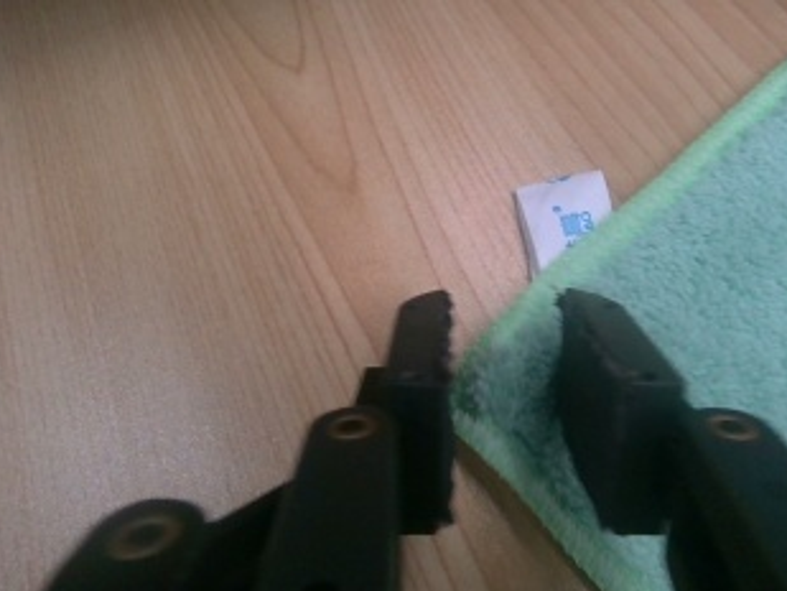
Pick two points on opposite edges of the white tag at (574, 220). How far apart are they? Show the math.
Physical size: about 2.0 cm
Endpoints: (524, 231), (607, 214)
Size in pixels = sqrt((607 - 524)^2 + (231 - 214)^2) = 85 px
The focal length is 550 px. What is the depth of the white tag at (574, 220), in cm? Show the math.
Distance = focal length * physical size / size in pixels = 550 * 2.0 / 85 = 12.9 cm
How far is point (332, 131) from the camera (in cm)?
13.6
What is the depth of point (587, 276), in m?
0.12
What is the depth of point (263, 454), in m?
0.11
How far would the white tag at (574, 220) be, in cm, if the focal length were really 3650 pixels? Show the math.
Distance = focal length * physical size / size in pixels = 3650 * 2.0 / 85 = 85.9 cm
